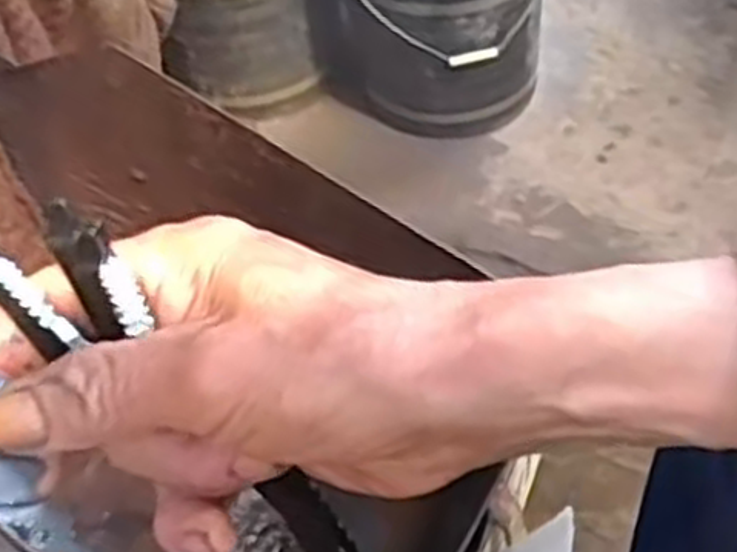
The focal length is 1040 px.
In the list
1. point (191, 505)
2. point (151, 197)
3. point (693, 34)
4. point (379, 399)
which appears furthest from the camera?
point (693, 34)

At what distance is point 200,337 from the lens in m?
0.264

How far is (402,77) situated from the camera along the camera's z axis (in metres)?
1.764

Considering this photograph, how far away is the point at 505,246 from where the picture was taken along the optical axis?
1.629 meters

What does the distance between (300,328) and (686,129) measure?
5.506ft

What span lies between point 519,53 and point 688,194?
1.224 ft

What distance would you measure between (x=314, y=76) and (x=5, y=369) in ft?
5.458

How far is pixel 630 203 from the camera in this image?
1.690m

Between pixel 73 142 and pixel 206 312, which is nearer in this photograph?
pixel 206 312

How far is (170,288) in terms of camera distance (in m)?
0.280

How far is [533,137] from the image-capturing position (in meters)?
1.817

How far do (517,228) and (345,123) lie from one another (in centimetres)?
42.9

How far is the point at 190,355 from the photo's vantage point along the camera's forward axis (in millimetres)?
263

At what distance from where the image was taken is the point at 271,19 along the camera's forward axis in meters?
1.807

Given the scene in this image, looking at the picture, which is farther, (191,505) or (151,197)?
(151,197)

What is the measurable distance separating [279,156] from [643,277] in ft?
0.715

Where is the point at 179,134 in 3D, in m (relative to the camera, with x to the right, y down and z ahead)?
(-0.083, -0.062, 0.477)

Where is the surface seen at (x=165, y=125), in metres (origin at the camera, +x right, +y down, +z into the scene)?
(-0.088, -0.066, 0.475)

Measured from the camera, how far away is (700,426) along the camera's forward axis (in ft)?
0.892

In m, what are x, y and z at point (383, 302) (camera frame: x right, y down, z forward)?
(0.004, 0.007, 0.268)

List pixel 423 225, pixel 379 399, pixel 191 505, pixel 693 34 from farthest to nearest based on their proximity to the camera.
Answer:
pixel 693 34
pixel 423 225
pixel 191 505
pixel 379 399

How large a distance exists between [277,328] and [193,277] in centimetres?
3.2
